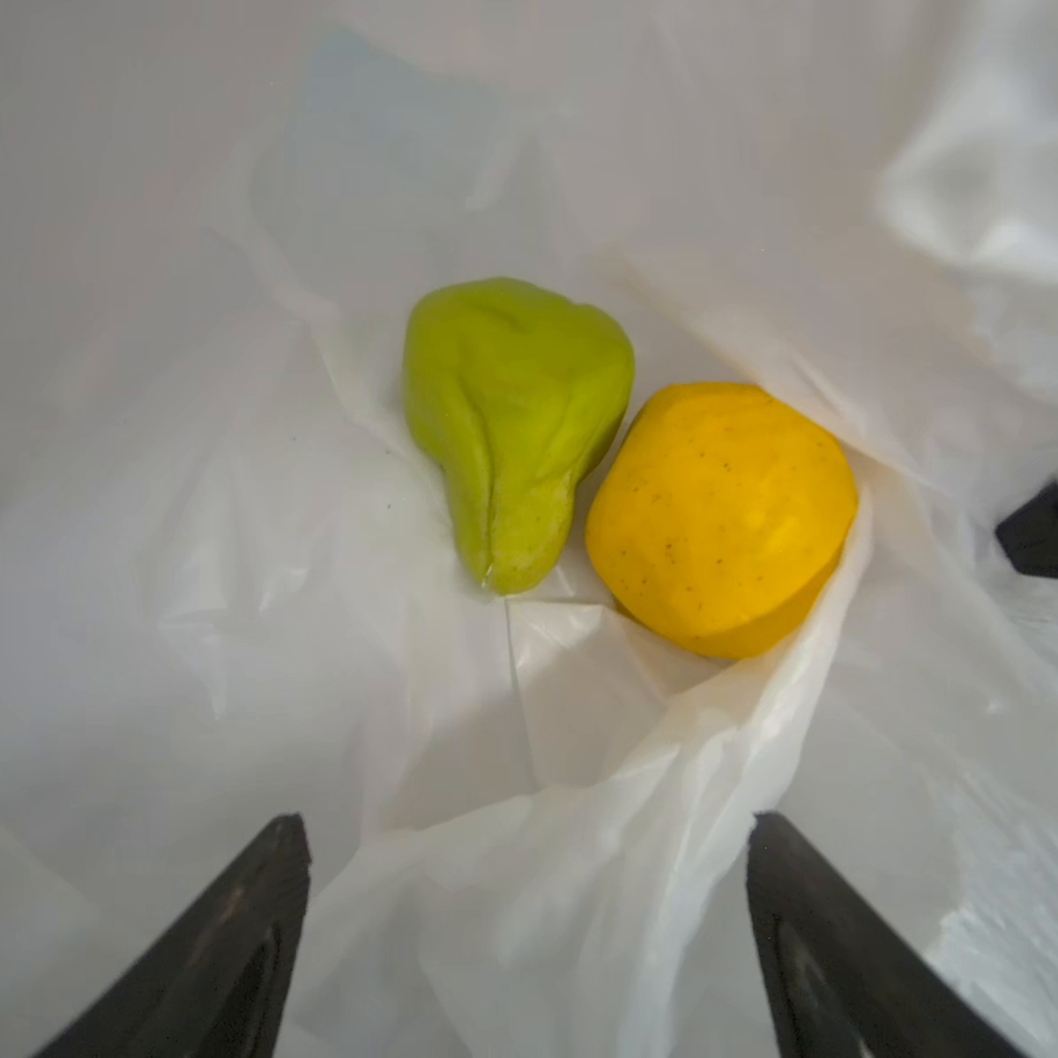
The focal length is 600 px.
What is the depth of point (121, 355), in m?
0.19
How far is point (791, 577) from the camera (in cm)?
16.0
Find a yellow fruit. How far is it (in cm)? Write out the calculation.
Position in the image: (716, 527)
Endpoints: (653, 632), (788, 405)
Size in pixels = sqrt((788 - 653)^2 + (632 - 405)^2) = 264 px
Real size: about 7.2 cm
Depth = focal length * real size / size in pixels = 600 * 7.2 / 264 = 16.4 cm
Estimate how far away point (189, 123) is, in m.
0.23
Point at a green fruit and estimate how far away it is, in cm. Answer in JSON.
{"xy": [515, 429], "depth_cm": 15.8}
